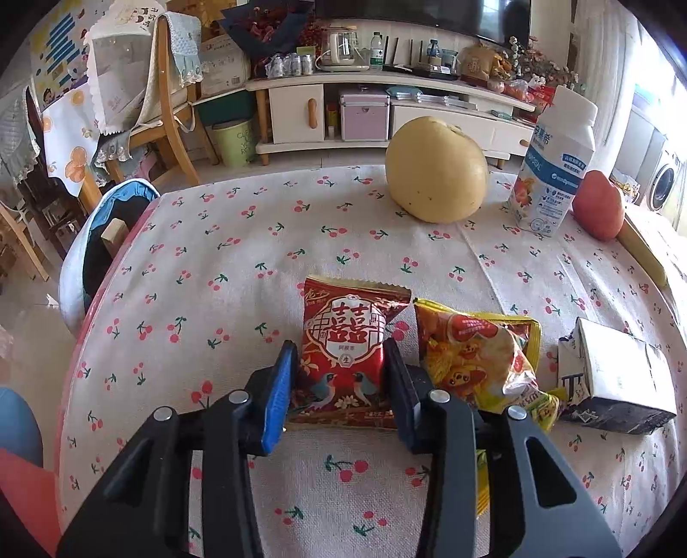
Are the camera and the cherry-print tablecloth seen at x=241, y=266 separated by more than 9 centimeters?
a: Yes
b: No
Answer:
a
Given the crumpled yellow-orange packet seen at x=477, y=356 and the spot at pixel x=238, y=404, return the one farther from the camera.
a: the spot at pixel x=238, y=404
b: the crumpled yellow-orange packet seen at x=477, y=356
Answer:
b
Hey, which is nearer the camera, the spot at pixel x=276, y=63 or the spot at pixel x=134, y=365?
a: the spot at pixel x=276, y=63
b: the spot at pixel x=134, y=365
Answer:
b
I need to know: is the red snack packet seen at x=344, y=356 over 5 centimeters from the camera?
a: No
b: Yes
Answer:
b
